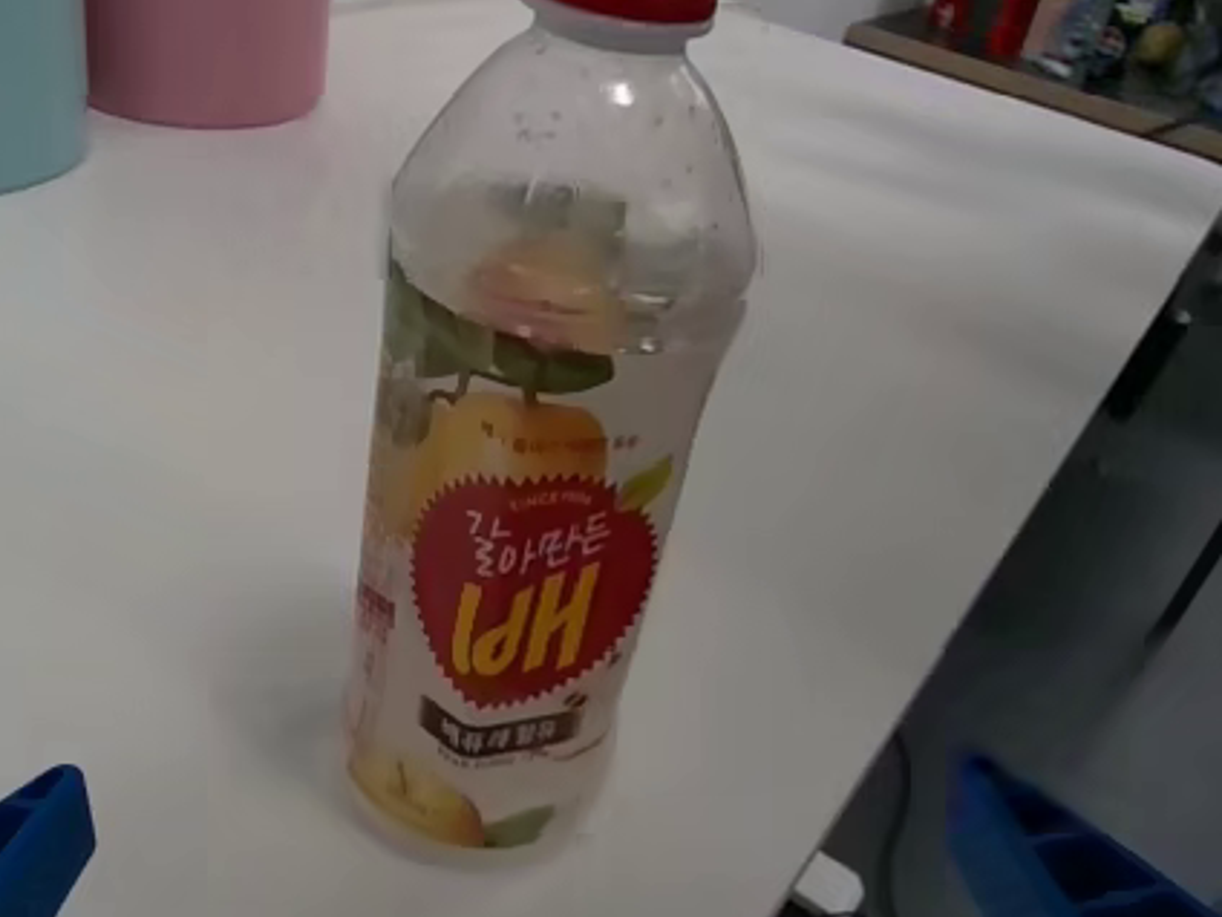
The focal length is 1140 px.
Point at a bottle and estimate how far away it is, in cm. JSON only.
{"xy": [566, 275], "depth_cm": 17.9}
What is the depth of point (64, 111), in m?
0.531
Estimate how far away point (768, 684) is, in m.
0.324
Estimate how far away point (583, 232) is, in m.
0.178
